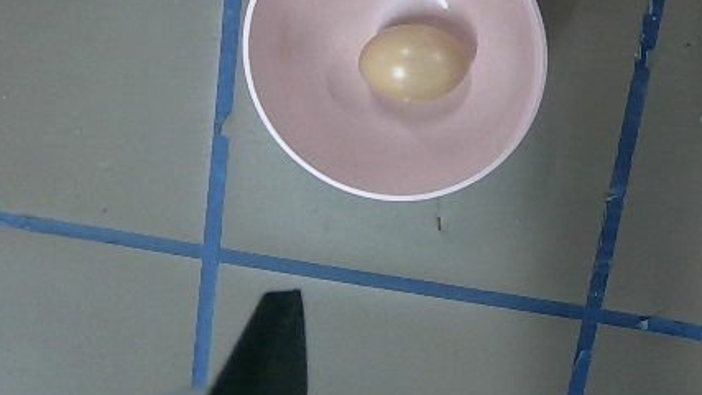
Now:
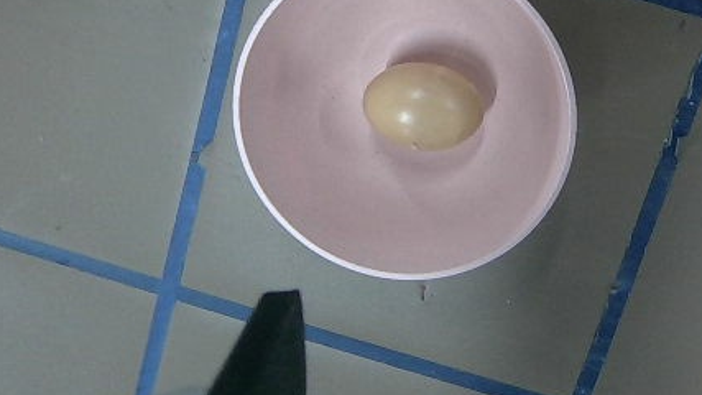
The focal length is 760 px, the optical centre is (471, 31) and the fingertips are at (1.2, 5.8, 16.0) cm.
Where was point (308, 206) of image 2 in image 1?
[327, 153]
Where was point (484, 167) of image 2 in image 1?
[474, 104]
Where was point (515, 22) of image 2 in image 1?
out of view
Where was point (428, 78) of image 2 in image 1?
[415, 37]
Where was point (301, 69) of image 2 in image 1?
[301, 36]
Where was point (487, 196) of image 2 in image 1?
[480, 127]
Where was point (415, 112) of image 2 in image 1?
[407, 68]
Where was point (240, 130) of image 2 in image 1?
[256, 95]
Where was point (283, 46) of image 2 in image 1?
[281, 14]
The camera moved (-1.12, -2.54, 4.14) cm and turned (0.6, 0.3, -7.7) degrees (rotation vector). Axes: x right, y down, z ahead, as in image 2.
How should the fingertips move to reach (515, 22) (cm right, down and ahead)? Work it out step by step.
Same point in image 1: out of view, so can't triangulate
Estimated depth ≈ 33.6 cm
Right of the camera = (x - centre x) * depth / focal length = (515 - 471) * 33.6 / 760 = 1.9 cm
Down from the camera = (y - centre y) * depth / focal length = (22 - 31) * 33.6 / 760 = -0.4 cm
From the fingertips = (right, down, depth) - fingertips = (1.9, -0.4, 33.6) - (1.2, 5.8, 16.0) = (0.7, -6.2, 17.6) cm
Between the fingers? no
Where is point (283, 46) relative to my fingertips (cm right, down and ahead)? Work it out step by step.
Same point in image 1: (281, 14)
Lens distortion: small
Without the rotation = (281, 14) rotated by (-0.6, -0.3, 7.7) degrees = (280, -4)
Parallax in y = -4 - 46 = -50 px
Pixels from centre = -4 - 31 = -35 px
Depth = (focal length * move down - pixels from centre * move ahead) / parallax = (760 * (-2.54) - (-35) * 4.14) / (-50) = (-1930.4 - (-144.9)) / (-50) = -1785.5 / (-50) = 35.7 cm
Right of the camera = (x - centre x) * depth / focal length = (283 - 471) * 35.7 / 760 = -8.8 cm
Down from the camera = (y - centre y) * depth / focal length = (46 - 31) * 35.7 / 760 = 0.7 cm
From the fingertips = (right, down, depth) - fingertips = (-8.8, 0.7, 35.7) - (1.2, 5.8, 16.0) = (-10.0, -5.1, 19.7) cm
Between the fingers? no
